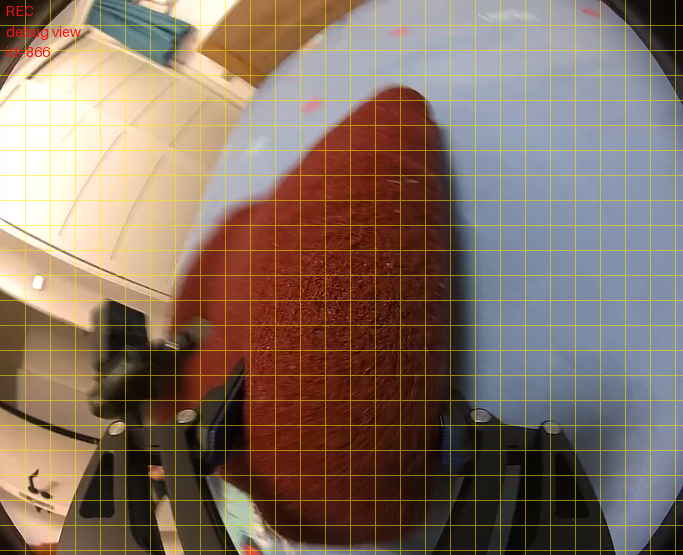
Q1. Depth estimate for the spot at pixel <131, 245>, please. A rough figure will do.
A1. 0.74 m, roughly.

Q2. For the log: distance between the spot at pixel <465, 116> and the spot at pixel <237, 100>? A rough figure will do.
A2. About 1.60 m, straight-line.

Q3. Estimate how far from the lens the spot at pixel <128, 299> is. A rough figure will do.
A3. The spot at pixel <128, 299> sits about 0.71 m away.

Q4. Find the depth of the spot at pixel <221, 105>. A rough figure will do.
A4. Estimated at 1.13 m.

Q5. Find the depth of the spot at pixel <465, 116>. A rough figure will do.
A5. Roughly 0.12 m from the viewpoint.

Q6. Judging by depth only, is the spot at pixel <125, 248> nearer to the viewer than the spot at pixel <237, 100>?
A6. yes

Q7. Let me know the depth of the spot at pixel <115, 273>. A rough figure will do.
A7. Approximately 0.68 m.

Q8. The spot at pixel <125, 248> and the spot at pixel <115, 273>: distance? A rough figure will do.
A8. About 0.10 m.

